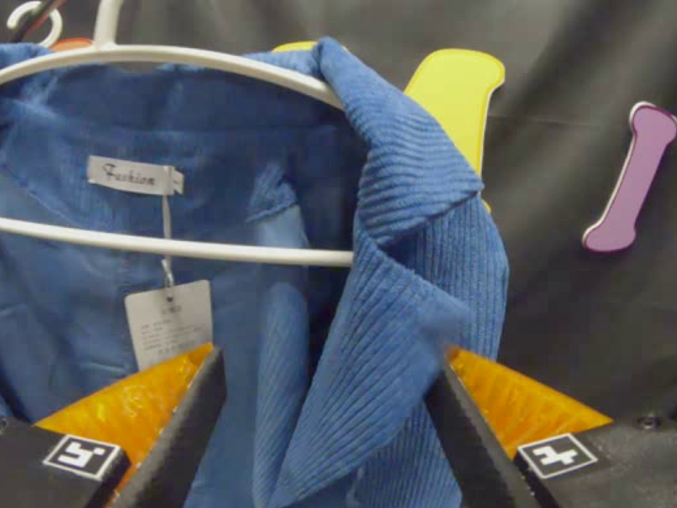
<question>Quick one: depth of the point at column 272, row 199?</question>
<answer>18.7 centimeters</answer>
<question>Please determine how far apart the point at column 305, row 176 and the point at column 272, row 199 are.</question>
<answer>1.9 centimeters</answer>
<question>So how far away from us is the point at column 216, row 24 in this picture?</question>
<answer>51.6 centimeters</answer>
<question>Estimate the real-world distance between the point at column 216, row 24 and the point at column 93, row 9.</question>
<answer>22.7 centimeters</answer>
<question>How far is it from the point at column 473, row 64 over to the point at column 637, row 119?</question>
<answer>31.2 centimeters</answer>
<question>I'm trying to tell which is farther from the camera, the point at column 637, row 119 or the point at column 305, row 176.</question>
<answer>the point at column 637, row 119</answer>
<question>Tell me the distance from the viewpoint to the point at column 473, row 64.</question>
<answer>54.1 centimeters</answer>
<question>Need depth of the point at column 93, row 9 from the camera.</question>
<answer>48.0 centimeters</answer>
